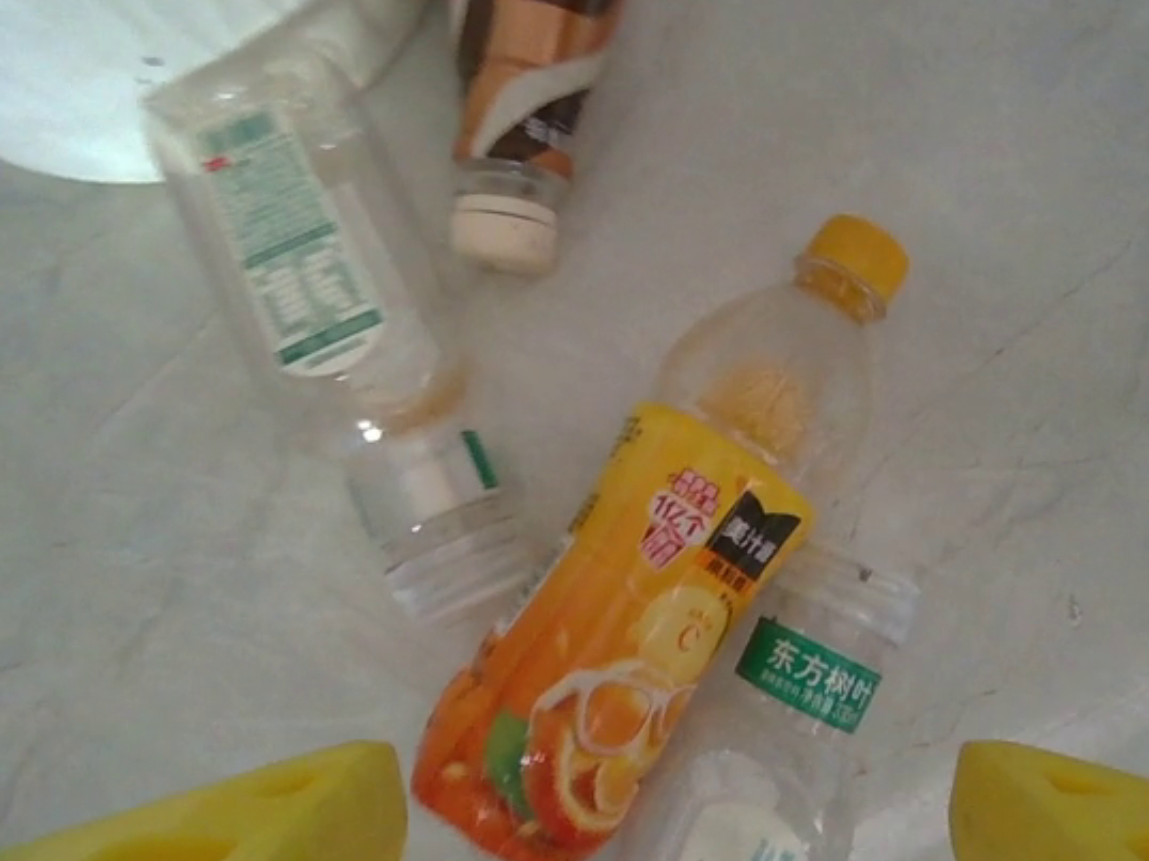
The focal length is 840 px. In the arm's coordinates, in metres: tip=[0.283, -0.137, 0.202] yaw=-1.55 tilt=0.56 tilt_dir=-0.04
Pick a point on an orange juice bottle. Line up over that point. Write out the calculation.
Orange juice bottle: at (665, 597)
Spot straight below the gripper: (658, 655)
Error right in the picture ≈ 0.001 m
Error up in the picture ≈ 0.016 m
Picture right, in the arm's axes = (cos(yaw), sin(yaw)) = (cos(-1.55), sin(-1.55)) = (0.021, -1.000)
Picture up, in the arm's axes = (-sin(yaw), cos(yaw)) = (1.000, 0.021)
Move = error right * picture right + error up * picture up = 0.001 * (0.021, -1.000) + 0.016 * (1.000, 0.021) = (0.016, -0.001) m
Target = tip + move = (0.283, -0.137) + (0.016, -0.001) = (0.299, -0.138) m
Length of the move = sqrt(0.016^2 + (-0.001)^2) = 0.016 m
Lined up before the move (within 0.02 m)? 0.016 < 0.02, so yes
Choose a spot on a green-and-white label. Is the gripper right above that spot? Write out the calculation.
Green-and-white label: at (323, 317)
Spot straight below the gripper: (658, 655)
Error right in the picture ≈ -0.089 m
Error up in the picture ≈ 0.090 m
Picture right, in the arm's axes = (cos(yaw), sin(yaw)) = (cos(-1.55), sin(-1.55)) = (0.021, -1.000)
Picture up, in the arm's axes = (-sin(yaw), cos(yaw)) = (1.000, 0.021)
Move = error right * picture right + error up * picture up = -0.089 * (0.021, -1.000) + 0.090 * (1.000, 0.021) = (0.088, 0.091) m
Target = tip + move = (0.283, -0.137) + (0.088, 0.091) = (0.371, -0.046) m
Length of the move = sqrt(0.088^2 + 0.091^2) = 0.127 m
Lined up (within 0.02 m)? 0.127 >= 0.02, so no
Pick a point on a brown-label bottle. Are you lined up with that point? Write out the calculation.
Brown-label bottle: at (524, 82)
Spot straight below the gripper: (658, 655)
Error right in the picture ≈ -0.039 m
Error up in the picture ≈ 0.166 m
Picture right, in the arm's axes = (cos(yaw), sin(yaw)) = (cos(-1.55), sin(-1.55)) = (0.021, -1.000)
Picture up, in the arm's axes = (-sin(yaw), cos(yaw)) = (1.000, 0.021)
Move = error right * picture right + error up * picture up = -0.039 * (0.021, -1.000) + 0.166 * (1.000, 0.021) = (0.165, 0.042) m
Target = tip + move = (0.283, -0.137) + (0.165, 0.042) = (0.448, -0.095) m
Length of the move = sqrt(0.165^2 + 0.042^2) = 0.170 m
Lined up (within 0.02 m)? 0.170 >= 0.02, so no
